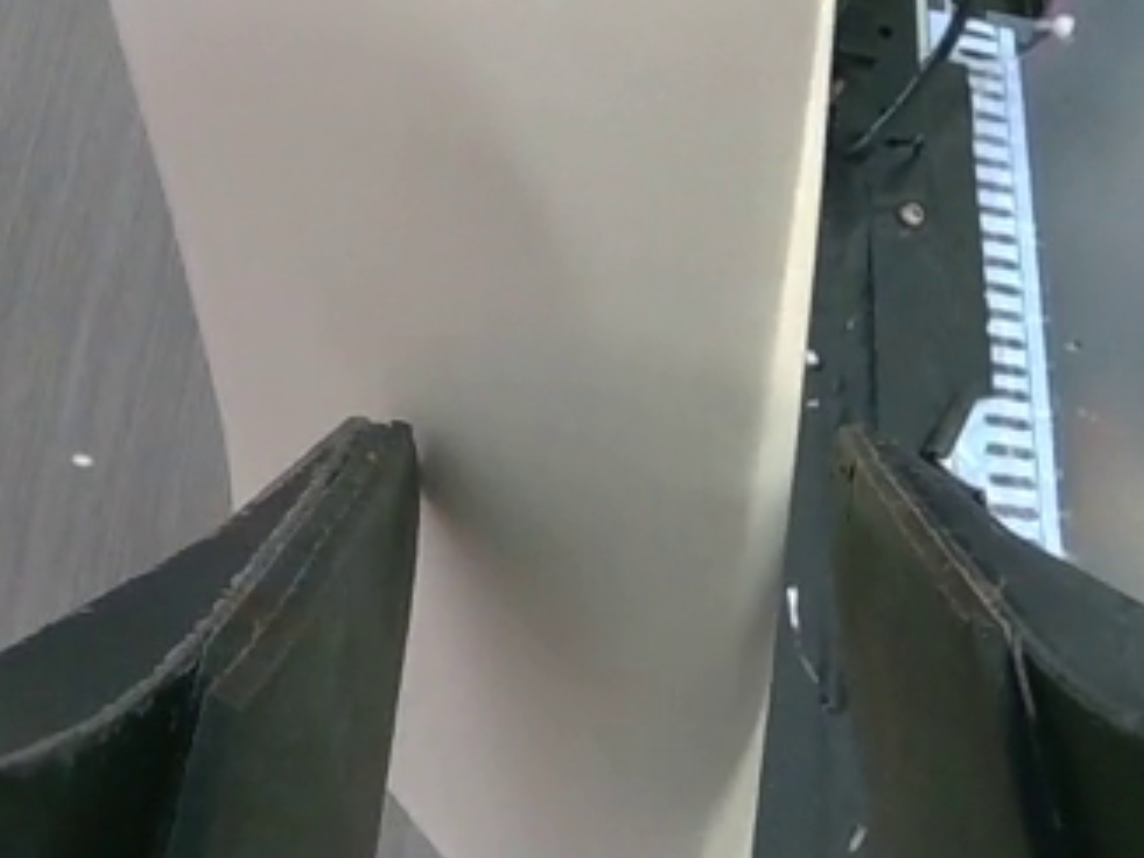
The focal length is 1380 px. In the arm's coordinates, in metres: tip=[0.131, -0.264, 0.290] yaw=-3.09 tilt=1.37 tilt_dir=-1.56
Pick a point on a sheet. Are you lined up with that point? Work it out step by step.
Sheet: pixel (488, 110)
Where the gripper would land if lowered vertically: (619, 452)
Gap right in the picture ≈ -0.019 m
Gap up in the picture ≈ 0.017 m
Picture right, in the arm's axes = (cos(yaw), sin(yaw)) = (cos(-3.09), sin(-3.09)) = (-0.999, -0.052)
Picture up, in the arm's axes = (-sin(yaw), cos(yaw)) = (0.052, -0.999)
Move = gap right × picture right + gap up × picture up = -0.019 × (-0.999, -0.052) + 0.017 × (0.052, -0.999) = (0.020, -0.016) m
Target = tip + move = (0.131, -0.264) + (0.020, -0.016) = (0.151, -0.280) m
Distance to move = √(0.020² + (-0.016)²) = 0.026 m
Lined up (within 0.02 m)? 0.026 ≥ 0.02, so no
